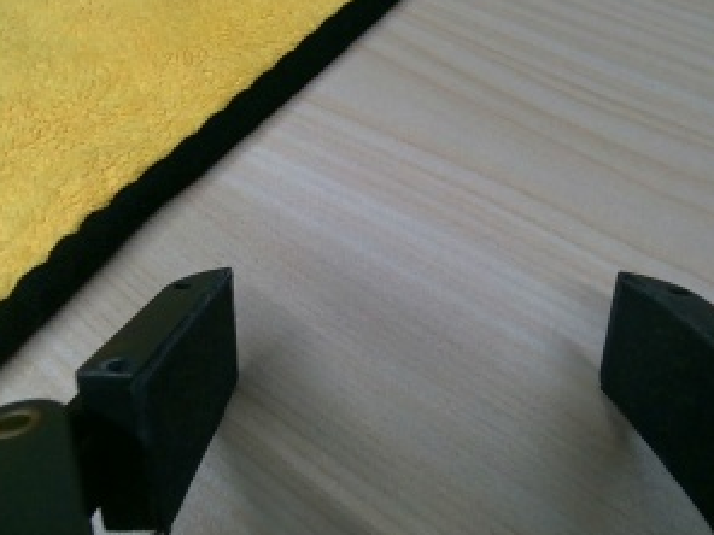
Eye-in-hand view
Input: the depth at pixel (285, 97)? Answer in a sentence.
Output: The depth of pixel (285, 97) is 14.5 centimeters.
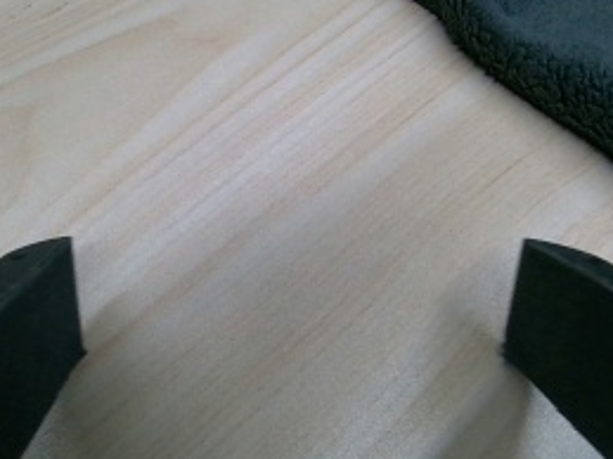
Input: the depth at pixel (157, 401)? Answer in a sentence.
Output: The depth of pixel (157, 401) is 9.6 centimeters.
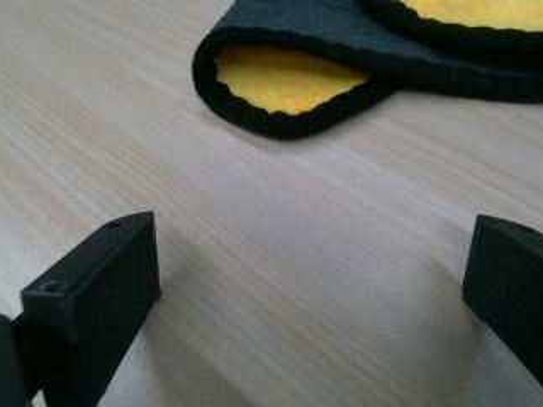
Input: the depth at pixel (72, 19)? Answer in a sentence.
Output: The depth of pixel (72, 19) is 15.8 centimeters.
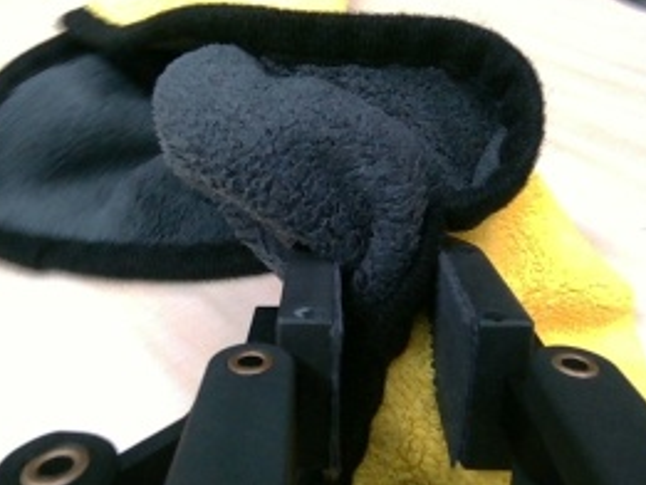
Input: the depth at pixel (25, 100)? Answer in a sentence.
Output: The depth of pixel (25, 100) is 17.2 centimeters.
